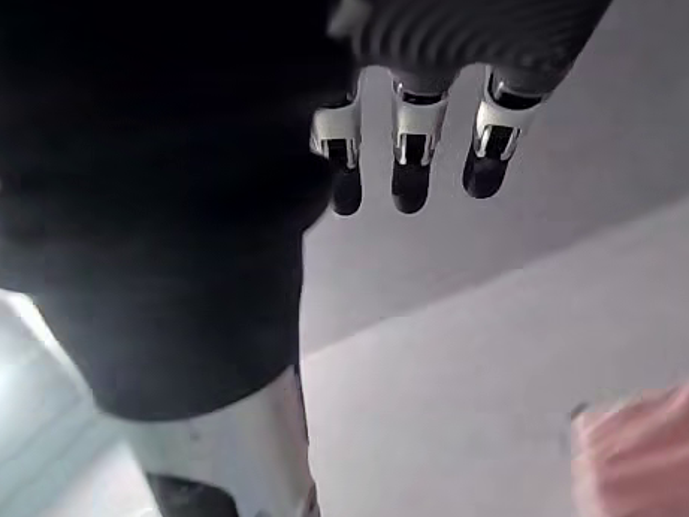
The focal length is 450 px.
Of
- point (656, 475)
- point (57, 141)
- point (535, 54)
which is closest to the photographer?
point (57, 141)

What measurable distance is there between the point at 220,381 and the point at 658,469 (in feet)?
2.022

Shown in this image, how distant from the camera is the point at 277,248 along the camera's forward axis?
6.6cm

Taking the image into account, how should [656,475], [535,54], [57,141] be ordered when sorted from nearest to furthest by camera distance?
[57,141] < [535,54] < [656,475]

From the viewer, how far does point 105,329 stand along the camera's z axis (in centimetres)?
6.2

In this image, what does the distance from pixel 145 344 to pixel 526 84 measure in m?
0.085

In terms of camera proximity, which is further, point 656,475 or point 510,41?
point 656,475

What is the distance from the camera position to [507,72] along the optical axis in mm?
82

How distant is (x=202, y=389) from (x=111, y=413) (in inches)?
0.60

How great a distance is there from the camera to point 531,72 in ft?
0.273

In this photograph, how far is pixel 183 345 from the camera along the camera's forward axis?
0.217 ft

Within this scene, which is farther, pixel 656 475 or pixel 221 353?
pixel 656 475

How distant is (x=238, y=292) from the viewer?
0.065 m

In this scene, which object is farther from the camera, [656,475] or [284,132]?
[656,475]

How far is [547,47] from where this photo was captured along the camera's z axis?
72mm

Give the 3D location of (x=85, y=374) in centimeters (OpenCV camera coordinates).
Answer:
(-3.8, 1.7, 6.7)

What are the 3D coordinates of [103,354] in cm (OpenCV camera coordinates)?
(-3.4, 1.4, 6.4)

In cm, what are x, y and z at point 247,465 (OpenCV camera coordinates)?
(-1.6, 3.4, 7.2)

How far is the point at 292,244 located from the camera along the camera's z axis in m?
0.070

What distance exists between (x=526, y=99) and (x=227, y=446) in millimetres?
122

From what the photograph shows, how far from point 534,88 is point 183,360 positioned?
0.091 m

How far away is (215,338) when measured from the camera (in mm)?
67
